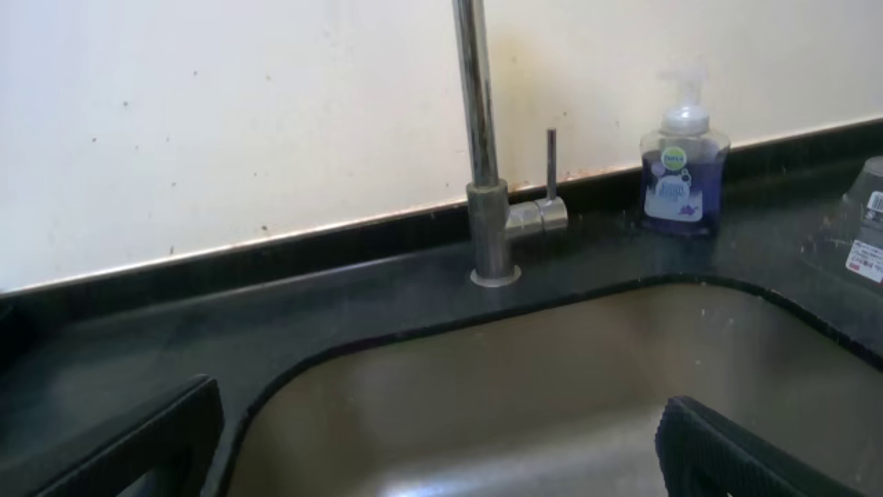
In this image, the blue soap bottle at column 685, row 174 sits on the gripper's right.
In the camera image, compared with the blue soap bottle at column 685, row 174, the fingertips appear lower.
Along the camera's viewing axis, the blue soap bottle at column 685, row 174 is 33 centimeters out.
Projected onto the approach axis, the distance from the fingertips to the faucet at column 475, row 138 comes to 23 centimeters.
